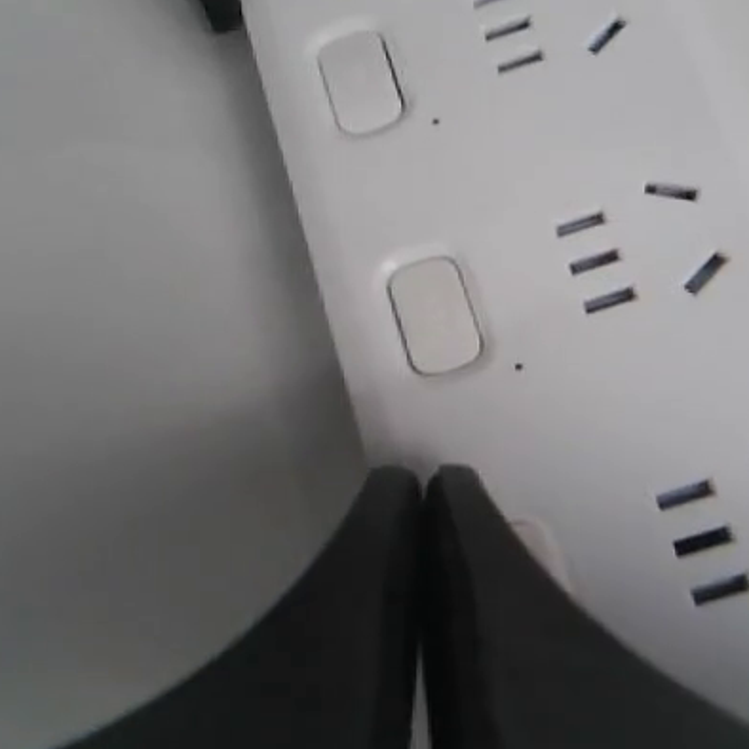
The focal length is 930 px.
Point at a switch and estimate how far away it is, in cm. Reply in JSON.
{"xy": [356, 63], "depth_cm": 14.8}
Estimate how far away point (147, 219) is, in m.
0.169
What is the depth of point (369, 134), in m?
0.144
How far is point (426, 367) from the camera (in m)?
0.132
